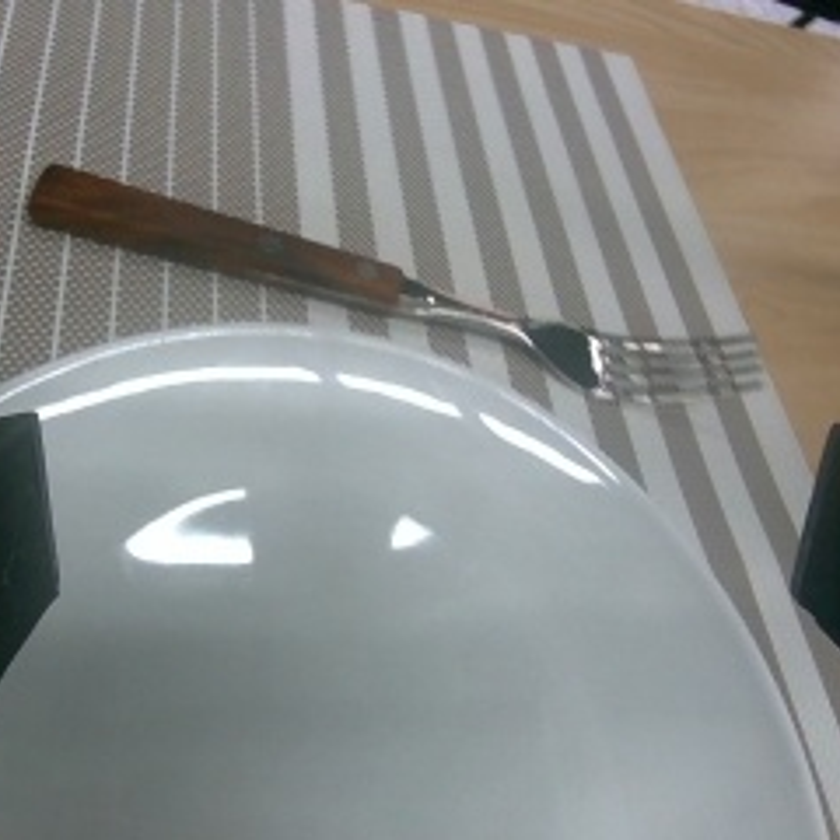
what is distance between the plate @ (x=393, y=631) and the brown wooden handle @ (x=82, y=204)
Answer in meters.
0.132 meters.
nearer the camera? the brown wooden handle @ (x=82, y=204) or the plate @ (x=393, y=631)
The plate.
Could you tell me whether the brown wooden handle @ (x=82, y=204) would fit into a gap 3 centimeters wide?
Yes.
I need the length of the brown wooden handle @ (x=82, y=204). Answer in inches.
3.9 inches.
